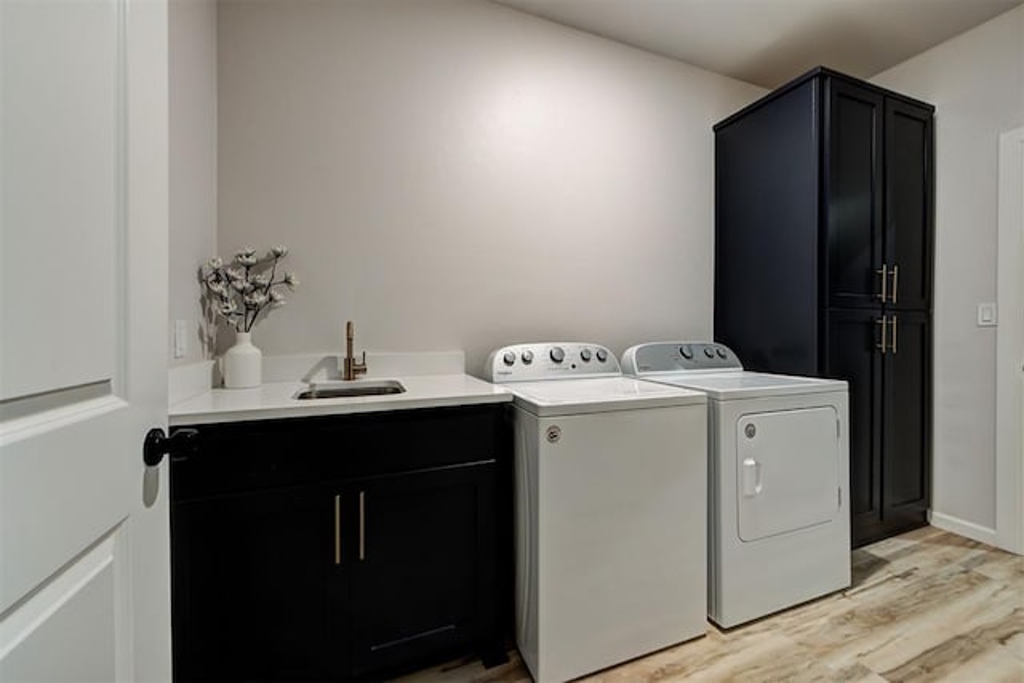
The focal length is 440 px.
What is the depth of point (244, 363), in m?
1.612
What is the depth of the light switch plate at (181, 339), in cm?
137.9
